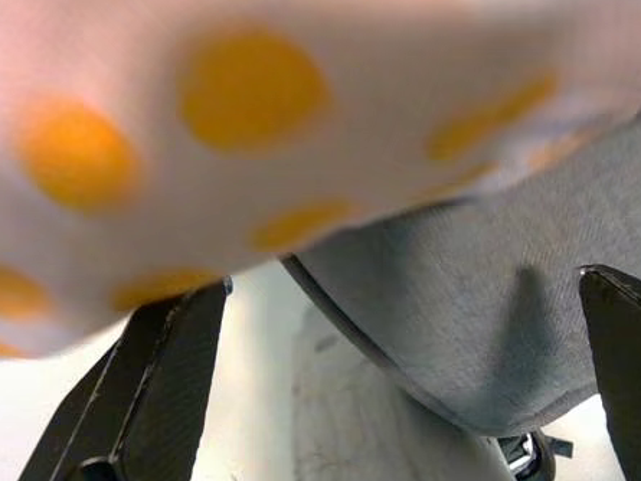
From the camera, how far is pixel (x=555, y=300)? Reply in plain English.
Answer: Somewhere near 15.3 centimeters.
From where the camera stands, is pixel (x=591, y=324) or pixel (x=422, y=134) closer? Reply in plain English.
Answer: Pretty sure it's pixel (x=422, y=134).
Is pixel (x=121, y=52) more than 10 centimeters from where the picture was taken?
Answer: nope
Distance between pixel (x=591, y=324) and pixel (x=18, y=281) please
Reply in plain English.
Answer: About 9.4 centimeters, straight-line.
